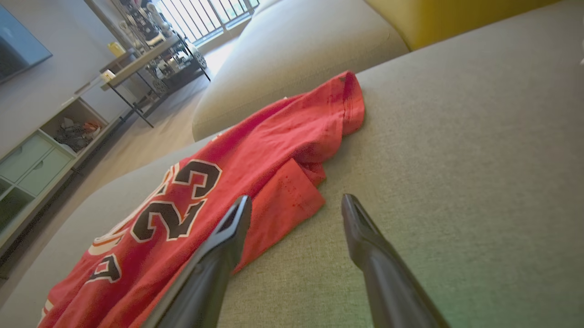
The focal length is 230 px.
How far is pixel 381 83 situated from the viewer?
0.260 metres

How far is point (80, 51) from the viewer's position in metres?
2.421

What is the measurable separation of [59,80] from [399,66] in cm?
327.5

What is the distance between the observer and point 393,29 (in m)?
0.472

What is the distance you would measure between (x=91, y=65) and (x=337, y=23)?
10.716 feet

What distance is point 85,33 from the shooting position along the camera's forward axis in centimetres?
251.1

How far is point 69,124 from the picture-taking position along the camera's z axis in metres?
2.112

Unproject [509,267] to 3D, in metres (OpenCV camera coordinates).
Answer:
(0.108, 0.042, 0.108)

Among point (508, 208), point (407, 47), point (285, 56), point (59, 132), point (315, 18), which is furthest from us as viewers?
point (59, 132)

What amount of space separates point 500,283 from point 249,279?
146mm

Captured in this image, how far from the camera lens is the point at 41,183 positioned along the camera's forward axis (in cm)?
162.0

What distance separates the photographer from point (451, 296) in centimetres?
11.1

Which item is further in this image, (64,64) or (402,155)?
(64,64)

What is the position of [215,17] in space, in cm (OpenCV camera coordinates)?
(-115.1, -248.5, 332.7)

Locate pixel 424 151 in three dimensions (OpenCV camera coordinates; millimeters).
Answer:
(100, -24, 170)

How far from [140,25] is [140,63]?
96.4 centimetres

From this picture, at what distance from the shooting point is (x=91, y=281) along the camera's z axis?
18.2 cm

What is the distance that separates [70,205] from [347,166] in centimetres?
231.6

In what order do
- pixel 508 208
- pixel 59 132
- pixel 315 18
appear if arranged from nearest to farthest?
1. pixel 508 208
2. pixel 315 18
3. pixel 59 132

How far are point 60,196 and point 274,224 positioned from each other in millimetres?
2704

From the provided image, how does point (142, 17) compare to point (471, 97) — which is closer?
point (471, 97)

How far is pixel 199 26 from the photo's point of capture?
11.157ft
